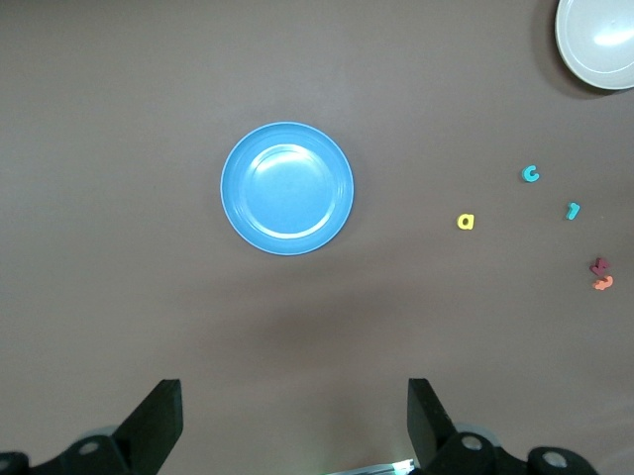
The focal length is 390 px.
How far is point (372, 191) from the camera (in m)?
0.600
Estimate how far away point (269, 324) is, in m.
0.632
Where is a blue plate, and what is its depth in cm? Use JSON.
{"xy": [287, 185], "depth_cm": 59.0}
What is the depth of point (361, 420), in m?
0.669
